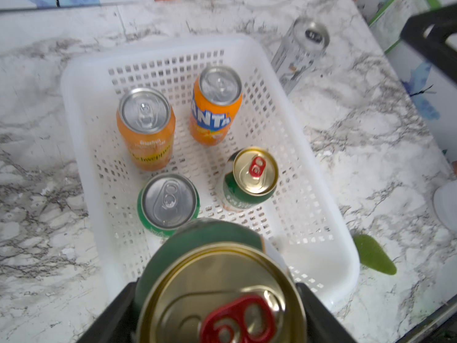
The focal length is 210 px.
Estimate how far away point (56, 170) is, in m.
0.302
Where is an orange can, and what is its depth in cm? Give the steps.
Location: (145, 112)
Edge pixels: (123, 138), (174, 116)
Span in the image = sqrt((174 - 123)^2 + (138 - 116)^2) = 56 px
Actual span ≈ 6.0 cm
Depth = focal length * actual span / span in the image = 210 * 6.0 / 56 = 22.5 cm
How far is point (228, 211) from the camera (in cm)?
32.5
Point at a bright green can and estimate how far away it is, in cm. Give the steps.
Location: (169, 196)
Edge pixels: (141, 221), (193, 184)
Span in the image = sqrt((193 - 141)^2 + (221 - 184)^2) = 64 px
Actual span ≈ 6.1 cm
Depth = focal length * actual span / span in the image = 210 * 6.1 / 64 = 20.0 cm
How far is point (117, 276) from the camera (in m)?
0.195
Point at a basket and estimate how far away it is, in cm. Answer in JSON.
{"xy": [298, 220], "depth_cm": 30.0}
